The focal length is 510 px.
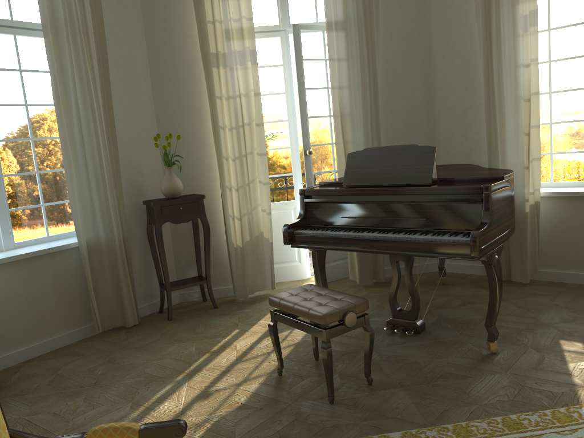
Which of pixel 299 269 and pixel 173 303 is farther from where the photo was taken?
pixel 299 269

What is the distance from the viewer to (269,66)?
211 inches

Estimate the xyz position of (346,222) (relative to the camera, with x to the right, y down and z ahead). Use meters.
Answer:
(0.41, 0.03, 3.82)

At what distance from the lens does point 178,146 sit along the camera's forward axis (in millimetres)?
5065

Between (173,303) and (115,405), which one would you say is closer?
(115,405)

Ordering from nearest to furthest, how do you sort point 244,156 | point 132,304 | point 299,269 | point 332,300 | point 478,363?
point 332,300 → point 478,363 → point 132,304 → point 244,156 → point 299,269

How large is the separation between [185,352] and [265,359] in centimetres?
70

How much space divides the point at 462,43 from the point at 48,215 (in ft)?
13.9

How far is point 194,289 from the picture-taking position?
5282 millimetres

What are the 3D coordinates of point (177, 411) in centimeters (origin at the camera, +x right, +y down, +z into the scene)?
(-69, 116, 304)

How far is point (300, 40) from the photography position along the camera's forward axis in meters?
5.06

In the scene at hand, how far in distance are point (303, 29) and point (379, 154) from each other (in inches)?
80.8

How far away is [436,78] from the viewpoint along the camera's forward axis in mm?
5186

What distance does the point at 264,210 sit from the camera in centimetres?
510

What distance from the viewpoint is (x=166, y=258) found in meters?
5.14

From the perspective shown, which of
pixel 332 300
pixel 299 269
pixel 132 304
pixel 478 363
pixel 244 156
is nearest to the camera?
pixel 332 300

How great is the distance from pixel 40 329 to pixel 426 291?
3.44 meters

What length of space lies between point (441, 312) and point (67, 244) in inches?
127

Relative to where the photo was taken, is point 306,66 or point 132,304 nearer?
point 132,304

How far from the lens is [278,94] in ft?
17.8

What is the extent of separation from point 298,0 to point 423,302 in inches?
131

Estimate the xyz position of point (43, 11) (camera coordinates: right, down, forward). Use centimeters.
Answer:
(-195, -163, 396)

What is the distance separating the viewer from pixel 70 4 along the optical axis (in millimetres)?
4115
